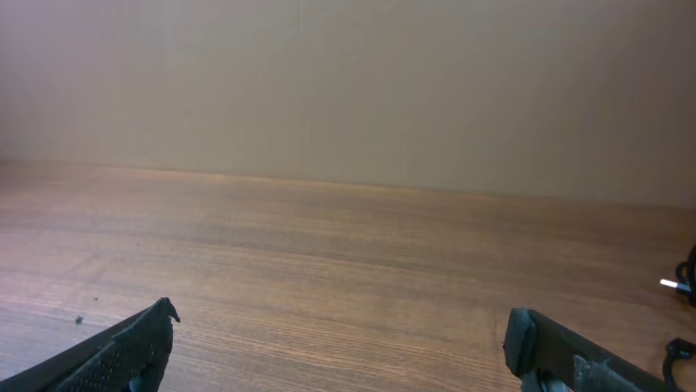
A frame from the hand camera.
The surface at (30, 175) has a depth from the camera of 698 millimeters.
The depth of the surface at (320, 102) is 604 millimeters.
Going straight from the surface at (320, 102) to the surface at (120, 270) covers 384 millimeters.
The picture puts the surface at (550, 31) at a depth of 492 millimeters.
